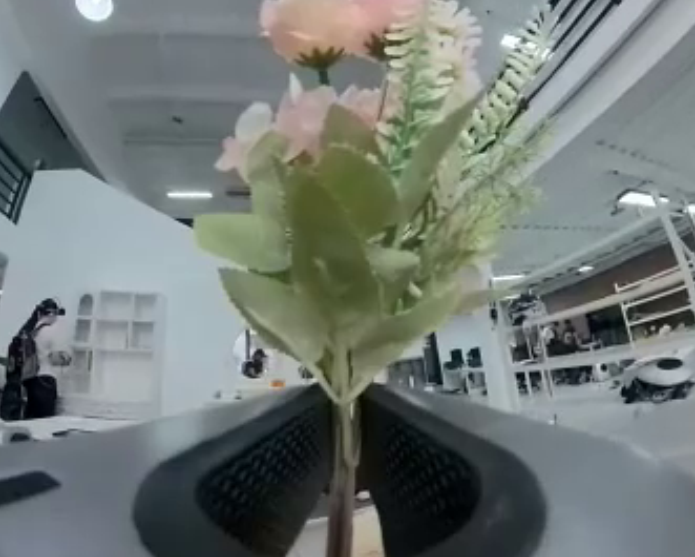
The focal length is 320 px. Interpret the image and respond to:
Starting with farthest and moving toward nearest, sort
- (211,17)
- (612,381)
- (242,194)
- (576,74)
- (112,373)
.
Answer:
1. (242,194)
2. (612,381)
3. (211,17)
4. (112,373)
5. (576,74)

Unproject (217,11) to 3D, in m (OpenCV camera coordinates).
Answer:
(-2.059, -4.003, 3.620)

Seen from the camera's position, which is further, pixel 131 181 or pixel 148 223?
pixel 131 181

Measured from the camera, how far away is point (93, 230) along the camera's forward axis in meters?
3.197

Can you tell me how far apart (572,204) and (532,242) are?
3.941 feet

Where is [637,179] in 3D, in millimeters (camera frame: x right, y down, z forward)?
(3448, -1039, 2834)

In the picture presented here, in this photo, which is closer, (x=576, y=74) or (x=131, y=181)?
(x=576, y=74)

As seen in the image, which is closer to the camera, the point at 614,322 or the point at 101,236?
the point at 101,236

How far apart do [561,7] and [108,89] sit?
713.0 cm

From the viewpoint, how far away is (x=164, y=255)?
3.392 meters

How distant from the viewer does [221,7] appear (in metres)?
3.566

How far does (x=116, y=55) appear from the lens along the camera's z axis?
154.34 inches

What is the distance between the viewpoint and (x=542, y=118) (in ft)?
6.667

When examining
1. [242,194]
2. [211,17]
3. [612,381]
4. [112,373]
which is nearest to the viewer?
[112,373]

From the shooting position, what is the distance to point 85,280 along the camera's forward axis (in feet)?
9.931

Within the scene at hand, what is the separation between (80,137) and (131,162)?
2.188m

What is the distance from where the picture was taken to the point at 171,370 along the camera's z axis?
3106 millimetres

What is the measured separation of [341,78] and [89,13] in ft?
13.644

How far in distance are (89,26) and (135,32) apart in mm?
815

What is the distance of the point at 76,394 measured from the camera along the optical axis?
2.701 meters

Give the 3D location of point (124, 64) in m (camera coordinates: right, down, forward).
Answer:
(-3.996, -3.608, 4.119)

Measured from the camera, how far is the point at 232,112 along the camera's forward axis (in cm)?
562.3

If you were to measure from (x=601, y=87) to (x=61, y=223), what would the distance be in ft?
18.228
